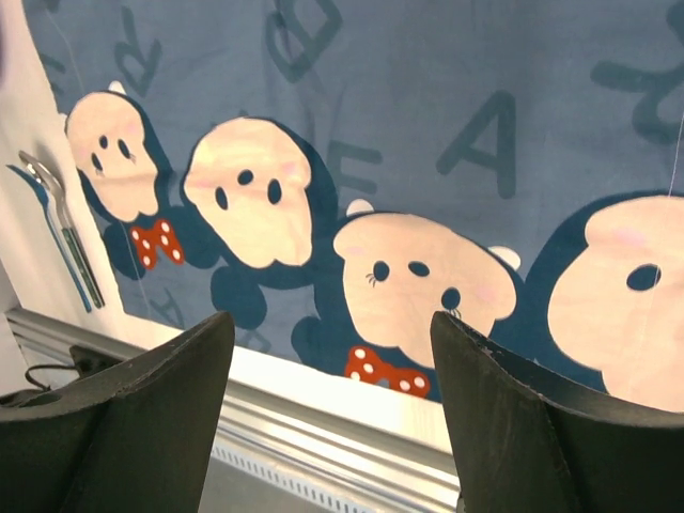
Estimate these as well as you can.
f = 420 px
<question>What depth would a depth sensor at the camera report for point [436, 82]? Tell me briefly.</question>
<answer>Its depth is about 24.9 cm.</answer>
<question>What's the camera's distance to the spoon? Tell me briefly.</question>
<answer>The spoon sits about 51.6 cm away.</answer>
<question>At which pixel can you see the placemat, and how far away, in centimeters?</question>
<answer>[428, 107], 25.7 cm</answer>
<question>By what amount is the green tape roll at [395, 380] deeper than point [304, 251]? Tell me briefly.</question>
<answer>I'd need a view that shows the green tape roll, and this one doesn't.</answer>
